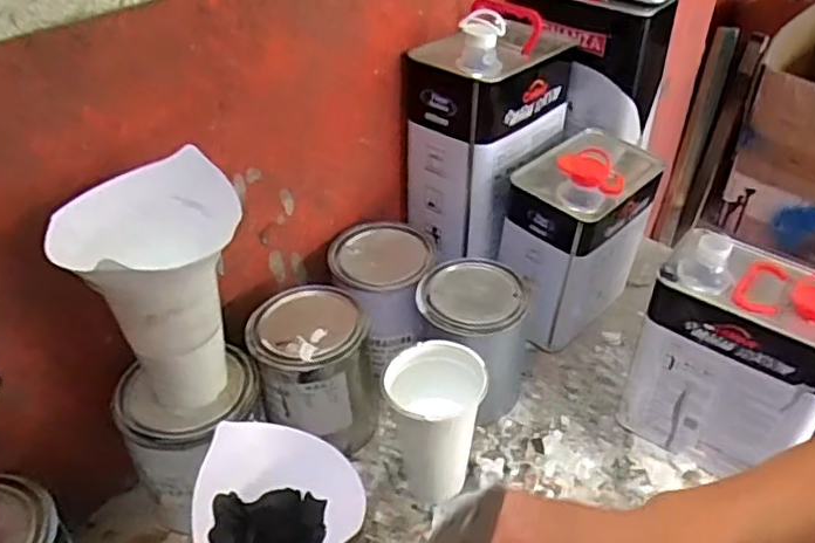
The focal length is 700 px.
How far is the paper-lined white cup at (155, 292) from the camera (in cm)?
50.3
